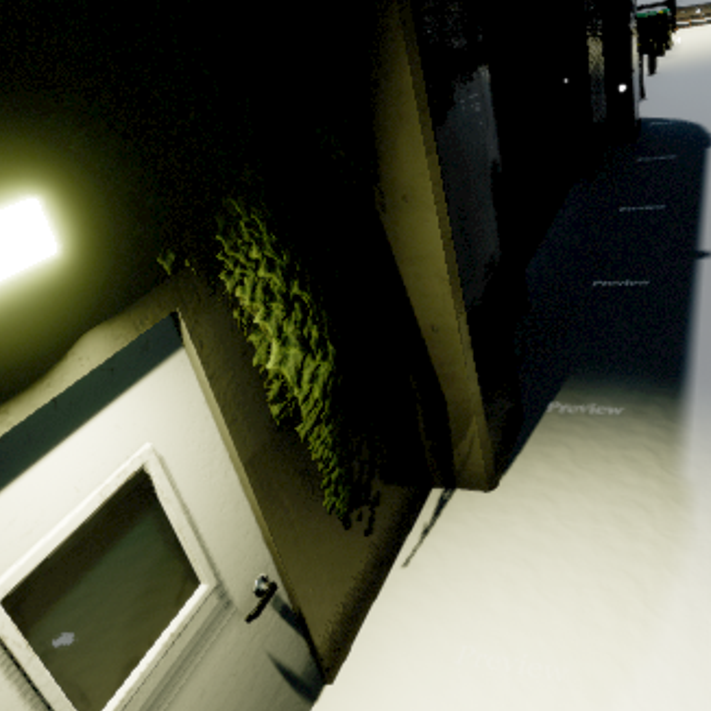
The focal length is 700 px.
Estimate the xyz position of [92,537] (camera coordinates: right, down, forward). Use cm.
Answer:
(-93, 66, 264)

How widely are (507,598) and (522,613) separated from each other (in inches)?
6.0

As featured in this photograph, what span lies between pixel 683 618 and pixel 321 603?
2.04 m

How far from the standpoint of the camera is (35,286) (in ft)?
7.78

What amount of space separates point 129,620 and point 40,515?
63 centimetres

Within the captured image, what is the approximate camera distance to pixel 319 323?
3514 mm

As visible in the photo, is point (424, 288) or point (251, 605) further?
point (424, 288)

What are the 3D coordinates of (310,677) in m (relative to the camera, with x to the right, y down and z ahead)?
(-0.23, 1.80, 3.87)

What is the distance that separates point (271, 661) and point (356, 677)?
0.68m

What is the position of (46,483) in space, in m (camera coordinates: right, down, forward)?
(-1.01, 0.43, 2.45)

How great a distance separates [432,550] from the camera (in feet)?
15.4

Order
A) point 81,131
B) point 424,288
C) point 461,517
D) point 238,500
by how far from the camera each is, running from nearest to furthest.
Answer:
point 81,131 → point 238,500 → point 424,288 → point 461,517

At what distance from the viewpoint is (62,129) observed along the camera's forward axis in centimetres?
244

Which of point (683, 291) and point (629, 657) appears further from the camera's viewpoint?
point (683, 291)

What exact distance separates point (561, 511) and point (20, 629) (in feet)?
11.2

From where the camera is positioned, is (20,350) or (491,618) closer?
(20,350)

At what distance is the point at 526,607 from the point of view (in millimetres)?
4063

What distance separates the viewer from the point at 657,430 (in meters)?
5.20

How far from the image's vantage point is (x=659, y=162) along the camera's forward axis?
11.3 metres

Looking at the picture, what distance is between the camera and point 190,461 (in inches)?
120

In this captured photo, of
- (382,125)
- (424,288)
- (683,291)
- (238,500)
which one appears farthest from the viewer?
(683,291)

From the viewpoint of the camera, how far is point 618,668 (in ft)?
11.6

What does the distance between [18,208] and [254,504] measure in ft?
5.77
